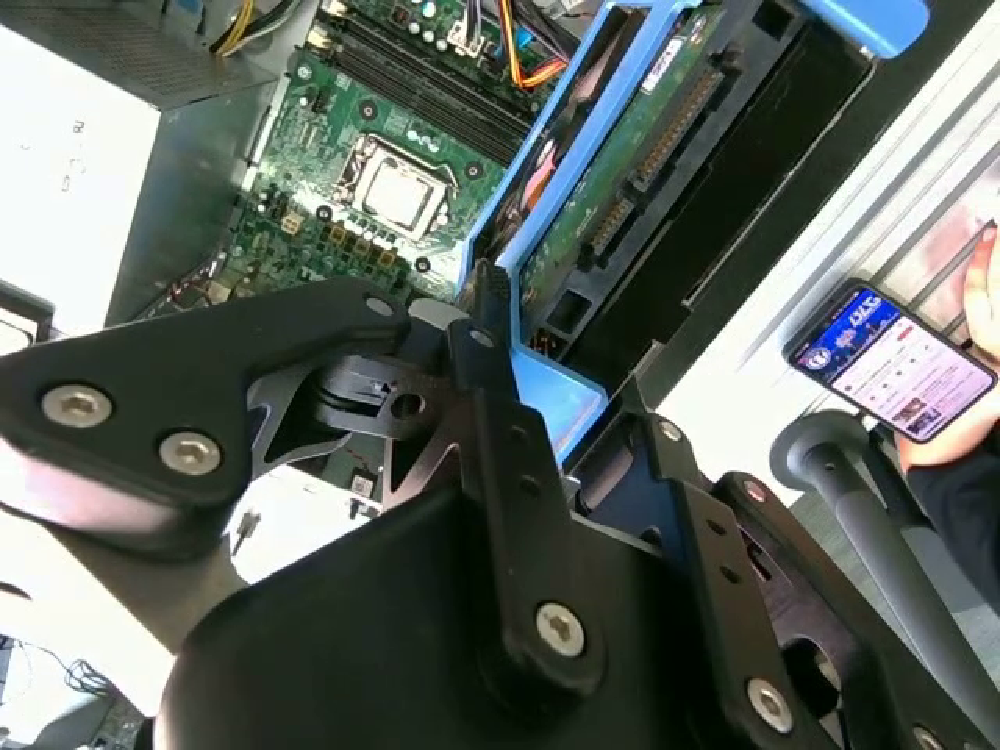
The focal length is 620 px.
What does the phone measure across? approximately 8.1 centimetres
